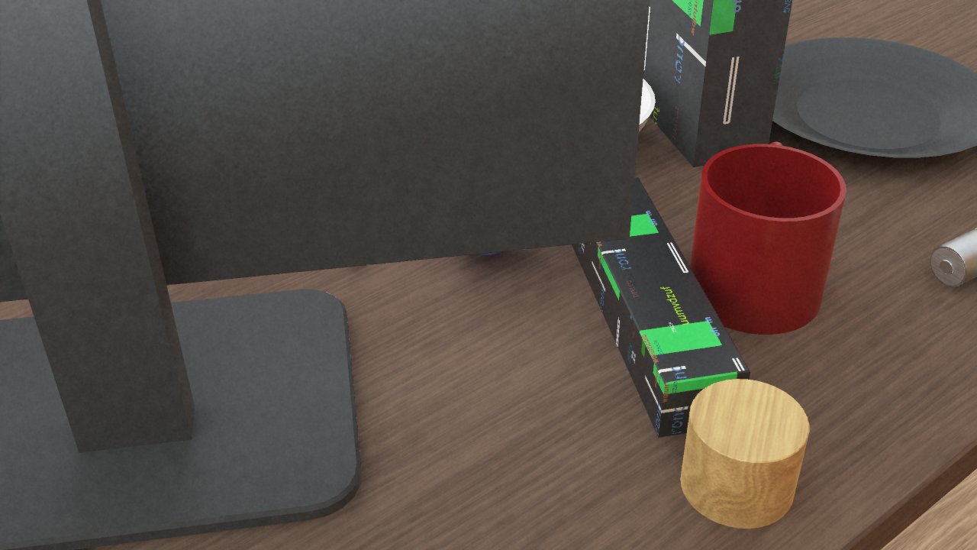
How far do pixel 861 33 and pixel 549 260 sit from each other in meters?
0.418

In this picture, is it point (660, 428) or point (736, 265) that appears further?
point (736, 265)

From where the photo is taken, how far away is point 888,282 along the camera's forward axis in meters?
0.678

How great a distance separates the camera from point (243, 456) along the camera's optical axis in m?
0.556

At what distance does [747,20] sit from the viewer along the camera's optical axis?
722mm

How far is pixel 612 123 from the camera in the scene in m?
0.523

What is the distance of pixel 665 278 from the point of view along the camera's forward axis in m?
0.620

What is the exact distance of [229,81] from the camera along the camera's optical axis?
0.480 metres

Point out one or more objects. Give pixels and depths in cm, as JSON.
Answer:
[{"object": "mug", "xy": [764, 252], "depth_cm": 60.7}, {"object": "plate", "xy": [877, 98], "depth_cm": 84.9}]

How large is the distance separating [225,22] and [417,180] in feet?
0.373

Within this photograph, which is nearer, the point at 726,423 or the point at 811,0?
the point at 726,423

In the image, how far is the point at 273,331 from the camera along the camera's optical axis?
0.631 m

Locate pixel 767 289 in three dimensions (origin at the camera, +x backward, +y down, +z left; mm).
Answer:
(-621, 8, -154)

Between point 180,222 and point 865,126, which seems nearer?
point 180,222

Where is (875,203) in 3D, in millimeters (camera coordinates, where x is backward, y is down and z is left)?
(-745, -47, -255)

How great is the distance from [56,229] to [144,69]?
7.8 cm

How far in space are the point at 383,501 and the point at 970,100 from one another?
54.5cm

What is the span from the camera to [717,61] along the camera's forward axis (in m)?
0.734
